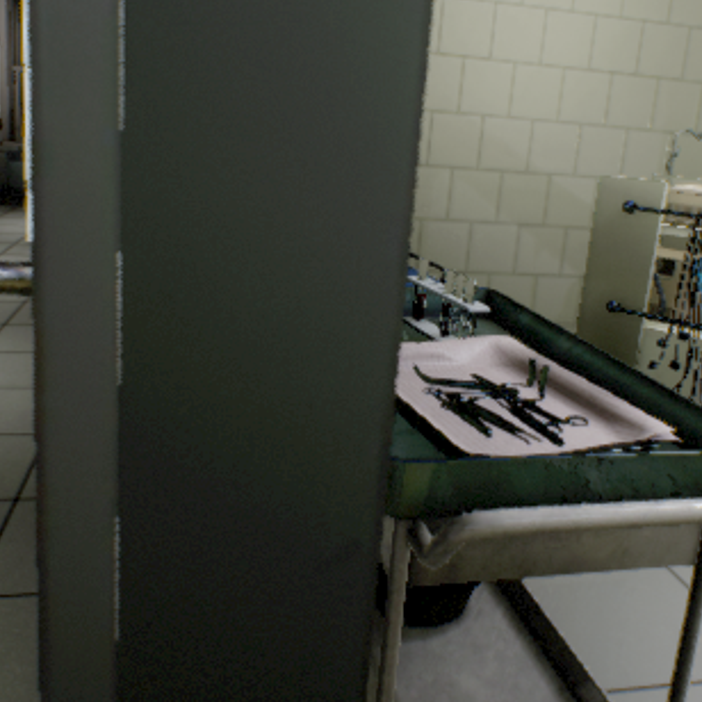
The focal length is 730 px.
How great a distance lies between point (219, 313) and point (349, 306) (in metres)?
0.11

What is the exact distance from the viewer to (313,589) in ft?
2.24

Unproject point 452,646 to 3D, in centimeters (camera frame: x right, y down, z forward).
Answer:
(21, 59, 155)

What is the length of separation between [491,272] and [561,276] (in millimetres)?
382

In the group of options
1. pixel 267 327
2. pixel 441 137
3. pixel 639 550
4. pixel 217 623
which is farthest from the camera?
pixel 441 137

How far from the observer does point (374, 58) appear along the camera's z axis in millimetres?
546

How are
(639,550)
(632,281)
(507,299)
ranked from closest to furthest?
(639,550), (507,299), (632,281)

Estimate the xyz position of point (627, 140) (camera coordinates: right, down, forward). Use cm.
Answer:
(136, -105, 348)

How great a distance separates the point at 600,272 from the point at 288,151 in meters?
2.08

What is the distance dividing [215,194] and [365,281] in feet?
0.46

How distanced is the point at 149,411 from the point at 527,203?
124 inches

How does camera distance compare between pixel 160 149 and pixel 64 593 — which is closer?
pixel 160 149

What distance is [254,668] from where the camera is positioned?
0.70 metres

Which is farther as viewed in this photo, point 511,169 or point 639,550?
point 511,169

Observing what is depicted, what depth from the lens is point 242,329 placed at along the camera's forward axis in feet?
1.95

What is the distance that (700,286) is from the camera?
245 cm

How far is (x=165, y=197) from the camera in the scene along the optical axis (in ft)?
1.80

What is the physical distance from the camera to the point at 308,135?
0.55m

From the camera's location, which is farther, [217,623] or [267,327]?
[217,623]

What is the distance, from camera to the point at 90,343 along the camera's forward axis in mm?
564

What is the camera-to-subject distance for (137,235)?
554 millimetres

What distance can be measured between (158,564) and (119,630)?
70mm

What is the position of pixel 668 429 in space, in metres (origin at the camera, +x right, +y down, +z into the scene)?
(0.46, 0.11, 1.05)
